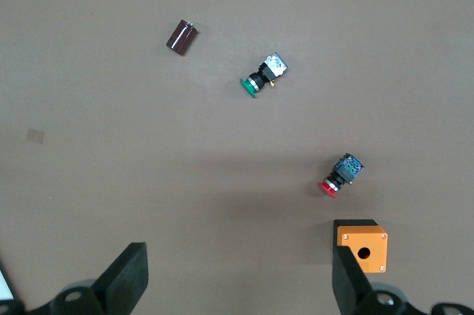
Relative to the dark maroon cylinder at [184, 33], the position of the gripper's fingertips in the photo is lower.
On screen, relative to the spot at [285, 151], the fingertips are lower.
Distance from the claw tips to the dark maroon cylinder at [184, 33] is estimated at 44.2cm.
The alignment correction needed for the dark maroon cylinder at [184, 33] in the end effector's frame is 11.7cm to the left and 18.7cm up.
